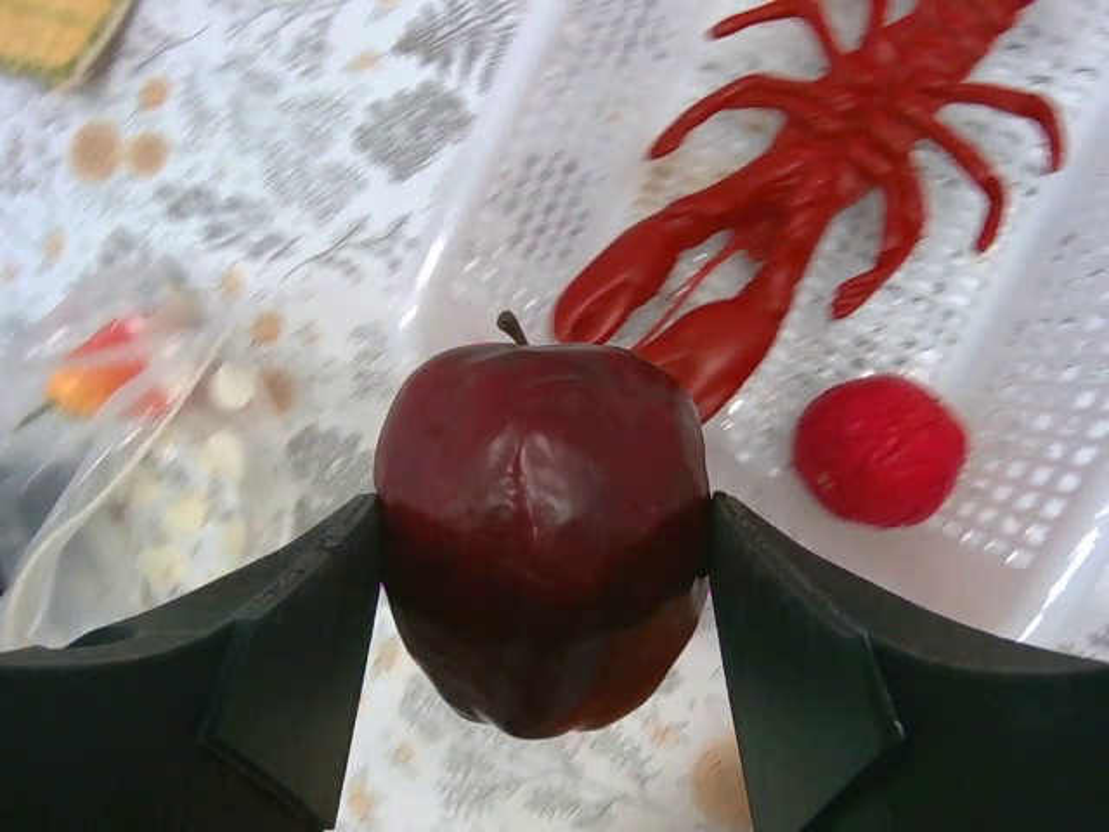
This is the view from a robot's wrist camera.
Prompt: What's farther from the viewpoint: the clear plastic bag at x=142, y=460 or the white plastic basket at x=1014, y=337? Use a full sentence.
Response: Out of the clear plastic bag at x=142, y=460 and the white plastic basket at x=1014, y=337, the one further from the camera is the clear plastic bag.

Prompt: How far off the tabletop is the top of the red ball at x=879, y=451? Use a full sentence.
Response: The top of the red ball at x=879, y=451 is 7.2 cm above the tabletop.

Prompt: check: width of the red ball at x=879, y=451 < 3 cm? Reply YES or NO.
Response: NO

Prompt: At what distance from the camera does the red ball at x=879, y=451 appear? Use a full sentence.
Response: In this image, the depth of the red ball at x=879, y=451 is roughly 26.2 cm.

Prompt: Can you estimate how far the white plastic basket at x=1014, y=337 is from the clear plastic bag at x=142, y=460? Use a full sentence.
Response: The vector from the clear plastic bag at x=142, y=460 to the white plastic basket at x=1014, y=337 has a length of 48.2 cm.

